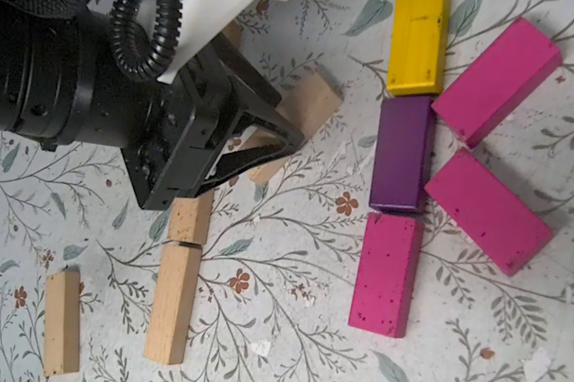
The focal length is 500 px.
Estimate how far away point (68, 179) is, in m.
0.445
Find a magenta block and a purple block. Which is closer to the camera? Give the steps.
Magenta block: at (519, 59), depth ≈ 25.1 cm
Purple block: at (406, 114), depth ≈ 27.7 cm
Compare the depths: 25.1 < 27.7
Closer to the camera: magenta block
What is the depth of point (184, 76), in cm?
22.9
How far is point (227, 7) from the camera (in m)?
0.210
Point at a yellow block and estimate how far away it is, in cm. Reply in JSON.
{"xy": [421, 1], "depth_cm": 28.4}
